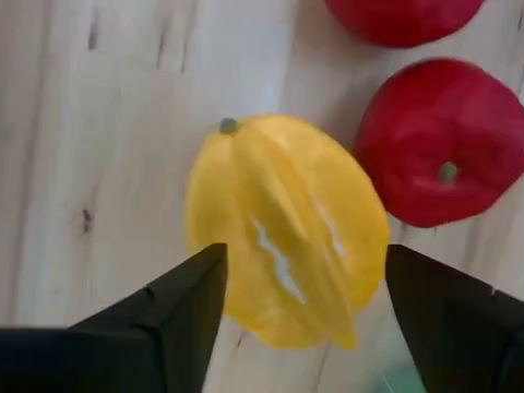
- If the dark red wrinkled fruit at column 445, row 149 had been mistakenly moved to exactly where the yellow fruit at column 284, row 202 is, which way would it need to go back in the image, left or right?
- Right
- Pulling the dark red wrinkled fruit at column 445, row 149 to centre it in the picture: is the leading edge its right or left side?
- Left
